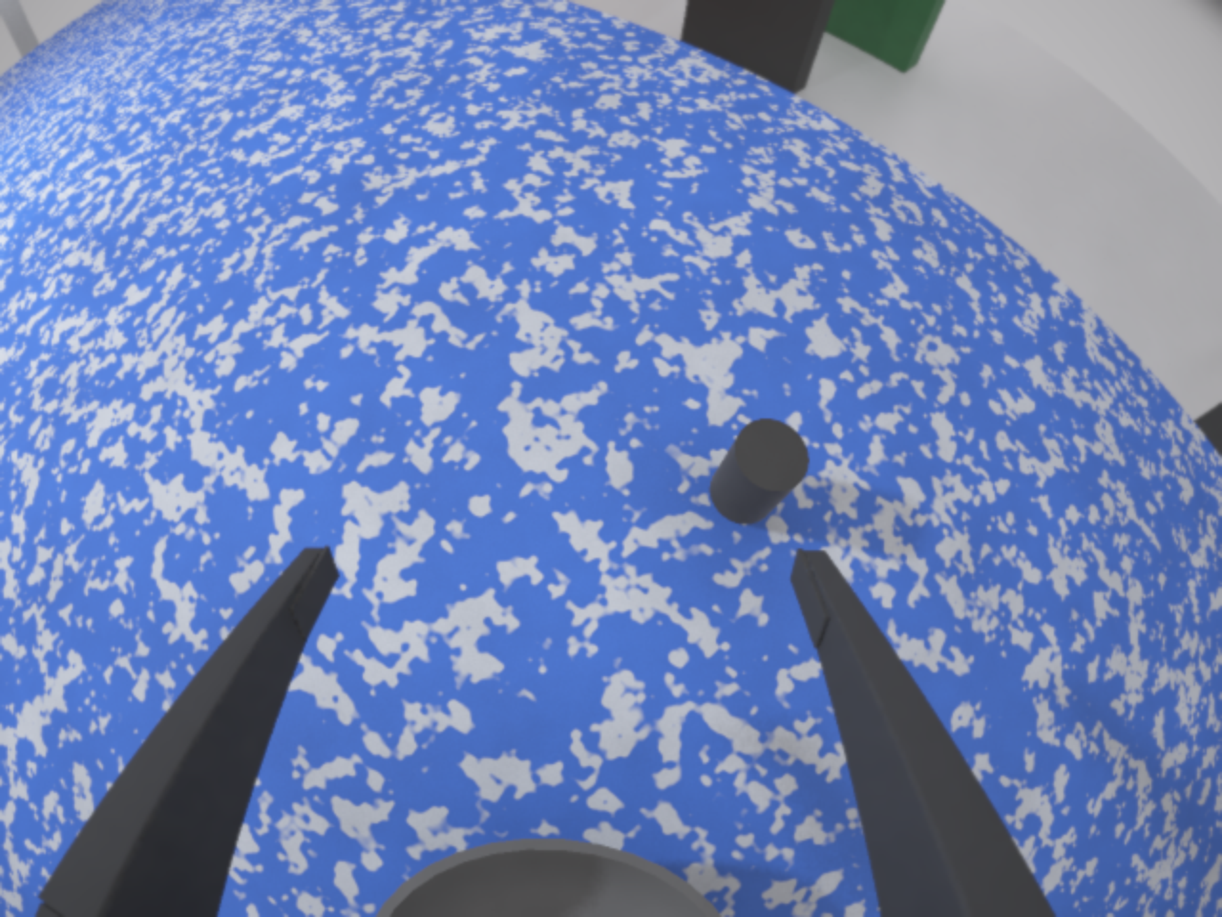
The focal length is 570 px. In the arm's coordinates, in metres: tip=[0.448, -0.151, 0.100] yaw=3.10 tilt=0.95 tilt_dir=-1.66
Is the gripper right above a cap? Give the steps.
Cap: pixel (758, 470)
Spot straight below the gripper: (560, 616)
Offset right in the picture ~ 0.054 m
Offset up in the picture ~ 0.035 m
Picture right, in the arm's axes = (cos(yaw), sin(yaw)) = (cos(3.10), sin(3.10)) = (-0.999, 0.042)
Picture up, in the arm's axes = (-sin(yaw), cos(yaw)) = (-0.042, -0.999)
Move = offset right * picture right + offset up * picture up = 0.054 * (-0.999, 0.042) + 0.035 * (-0.042, -0.999) = (-0.055, -0.033) m
New position = tip + move = (0.448, -0.151) + (-0.055, -0.033) = (0.393, -0.184) m
Length of the move = sqrt((-0.055)**2 + (-0.033)**2) = 0.064 m
Lined up (within 0.02 m)? 0.064 >= 0.02, so no
